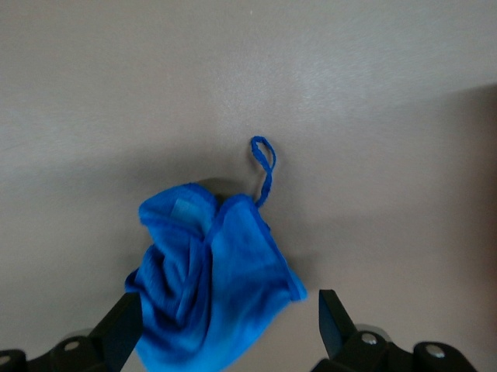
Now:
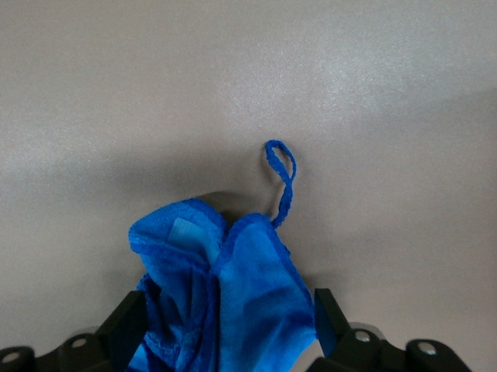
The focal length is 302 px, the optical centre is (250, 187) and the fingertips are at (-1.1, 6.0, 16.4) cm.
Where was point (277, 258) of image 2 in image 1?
[259, 232]
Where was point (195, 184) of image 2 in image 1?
[192, 171]
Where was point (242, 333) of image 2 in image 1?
[230, 291]
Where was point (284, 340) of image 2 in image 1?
[265, 301]
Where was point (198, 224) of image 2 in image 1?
[195, 203]
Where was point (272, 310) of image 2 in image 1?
[255, 275]
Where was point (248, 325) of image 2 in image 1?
[235, 286]
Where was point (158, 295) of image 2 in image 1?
[162, 260]
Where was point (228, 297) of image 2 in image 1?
[219, 261]
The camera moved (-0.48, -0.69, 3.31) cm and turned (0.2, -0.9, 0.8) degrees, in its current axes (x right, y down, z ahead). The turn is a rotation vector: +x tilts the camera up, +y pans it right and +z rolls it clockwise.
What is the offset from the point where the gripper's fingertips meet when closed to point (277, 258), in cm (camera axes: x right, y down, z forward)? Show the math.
In image 1: (259, 232)
Lens distortion: small
With the camera's turn undone = (259, 232) rotated by (-0.2, 0.9, -0.8) degrees = (264, 233)
Shift in y = 233 − 258 = -25 px
Pixels from centre = 233 − 187 = 46 px
Depth = (focal length × move down − pixels from centre × move ahead) / shift = (302 × (-0.69) − 46 × 3.31) / (-25) = (-208.38 − 152.26) / (-25) = -360.64 / (-25) = 14.4 cm
Right of the camera = (x − centre x) × depth / focal length = (277 − 250) × 14.4 / 302 = 1.3 cm
Down from the camera = (y − centre y) × depth / focal length = (258 − 187) × 14.4 / 302 = 3.4 cm
Offset = (right, down, depth) − fingertips = (1.3, 3.4, 14.4) − (-1.1, 6.0, 16.4) = (2.4, -2.6, -2.0) cm
If I closed now, would that point be between the fingertips? no
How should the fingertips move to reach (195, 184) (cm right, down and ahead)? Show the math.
In image 1: (192, 171)
Lens distortion: small, but the point shifts too little to triangulate reliably
Depth by eye ≈ 16.1 cm
Right of the camera = (x − centre x) × depth / focal length = (195 − 250) × 16.1 / 302 = -2.9 cm
Down from the camera = (y − centre y) × depth / focal length = (184 − 187) × 16.1 / 302 = -0.2 cm
Offset = (right, down, depth) − fingertips = (-2.9, -0.2, 16.1) − (-1.1, 6.0, 16.4) = (-1.8, -6.2, -0.3) cm
If I closed now, would that point be between the fingertips? no
